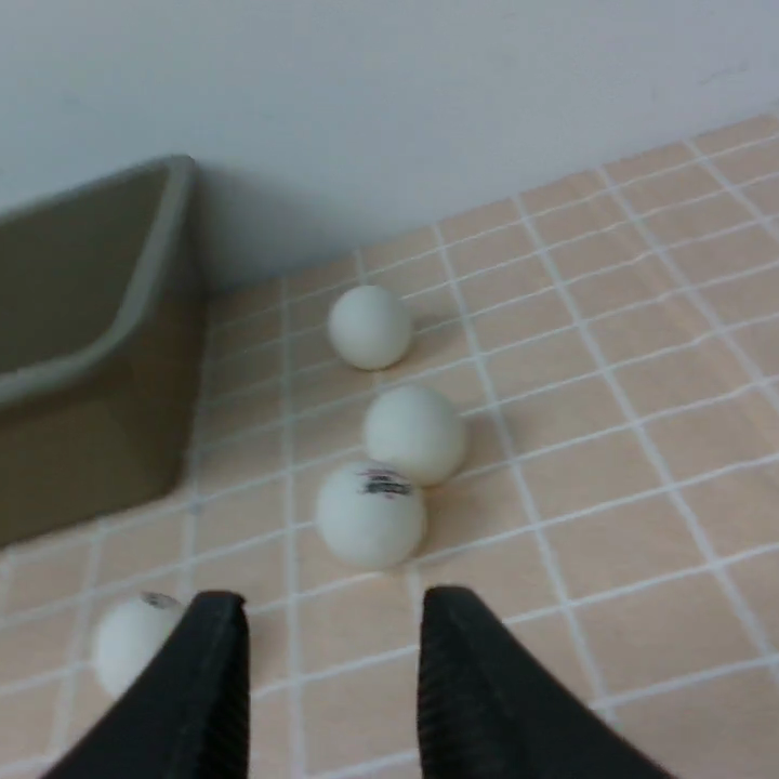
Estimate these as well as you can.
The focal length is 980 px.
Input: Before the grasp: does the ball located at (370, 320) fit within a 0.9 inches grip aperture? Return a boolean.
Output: false
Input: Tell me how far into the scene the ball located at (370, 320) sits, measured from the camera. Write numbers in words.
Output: eighteen inches
